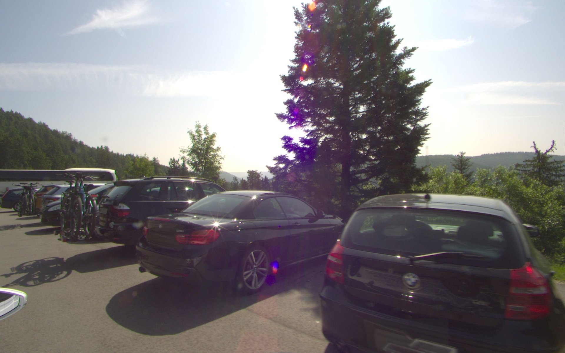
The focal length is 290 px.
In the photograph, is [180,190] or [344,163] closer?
[180,190]

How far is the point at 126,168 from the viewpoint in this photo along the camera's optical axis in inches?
1060

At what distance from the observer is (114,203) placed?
5.75 metres

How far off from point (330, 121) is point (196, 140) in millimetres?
6432

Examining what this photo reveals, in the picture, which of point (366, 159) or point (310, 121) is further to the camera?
point (310, 121)

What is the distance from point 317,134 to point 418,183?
4.44 m

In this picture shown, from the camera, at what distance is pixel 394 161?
409 inches

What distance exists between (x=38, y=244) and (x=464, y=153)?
85.0ft

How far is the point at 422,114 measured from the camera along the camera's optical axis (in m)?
10.4

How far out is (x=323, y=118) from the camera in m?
10.6

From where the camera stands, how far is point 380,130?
1127 centimetres

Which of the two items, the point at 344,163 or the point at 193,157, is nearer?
the point at 344,163

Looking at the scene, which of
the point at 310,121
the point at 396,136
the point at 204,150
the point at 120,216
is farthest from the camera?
the point at 204,150

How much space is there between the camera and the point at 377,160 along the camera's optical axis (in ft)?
36.7

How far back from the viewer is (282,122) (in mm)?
13568

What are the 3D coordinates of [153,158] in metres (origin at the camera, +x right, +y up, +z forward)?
(-12.60, 2.13, 28.13)

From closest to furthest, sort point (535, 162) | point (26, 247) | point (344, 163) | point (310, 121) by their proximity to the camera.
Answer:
point (26, 247), point (344, 163), point (310, 121), point (535, 162)

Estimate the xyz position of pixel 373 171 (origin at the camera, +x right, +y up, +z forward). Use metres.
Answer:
(3.95, 0.44, 12.56)

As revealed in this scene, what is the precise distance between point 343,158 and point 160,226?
8101 millimetres

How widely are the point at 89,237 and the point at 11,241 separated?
167 inches

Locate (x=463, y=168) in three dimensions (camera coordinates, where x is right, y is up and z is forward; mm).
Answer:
(14170, 1046, 22604)

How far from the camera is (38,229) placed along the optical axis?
961 cm

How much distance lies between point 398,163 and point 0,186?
1466 inches
